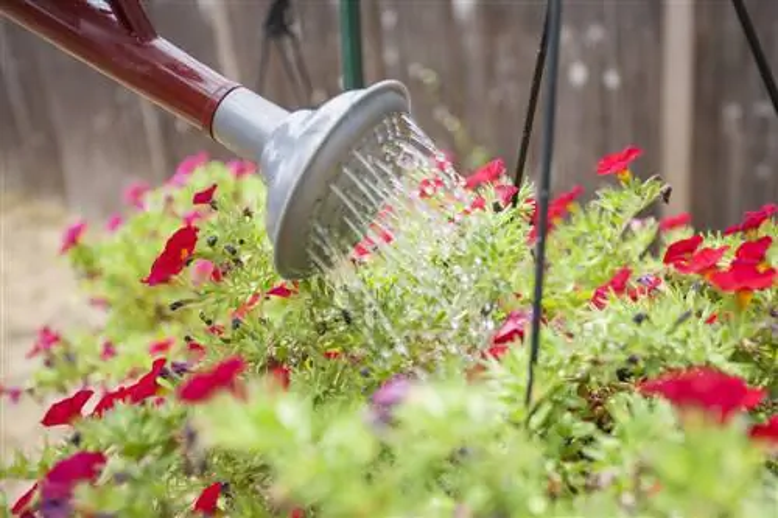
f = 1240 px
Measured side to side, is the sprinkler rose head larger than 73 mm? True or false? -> true
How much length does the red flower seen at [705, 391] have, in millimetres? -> 52
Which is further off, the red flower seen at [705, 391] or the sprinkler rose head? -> sprinkler rose head
